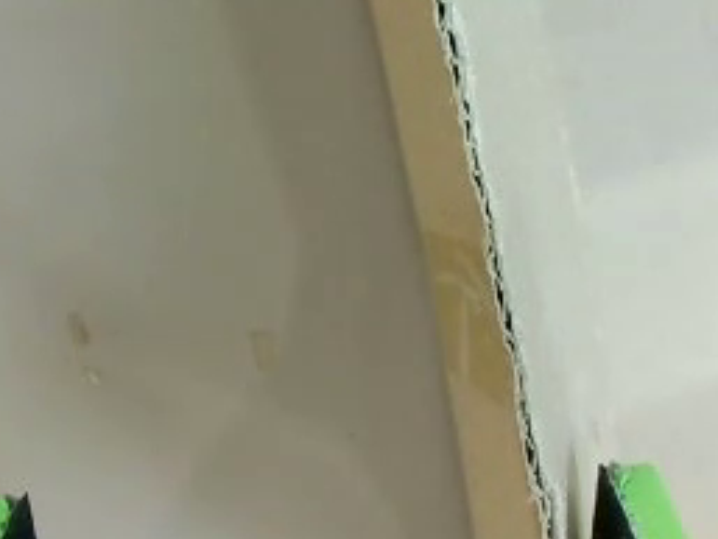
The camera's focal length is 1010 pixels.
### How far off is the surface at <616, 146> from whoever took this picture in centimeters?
34.5 cm

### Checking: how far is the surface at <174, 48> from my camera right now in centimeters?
29.9 cm

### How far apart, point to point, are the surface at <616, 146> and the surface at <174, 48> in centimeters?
15.5 cm

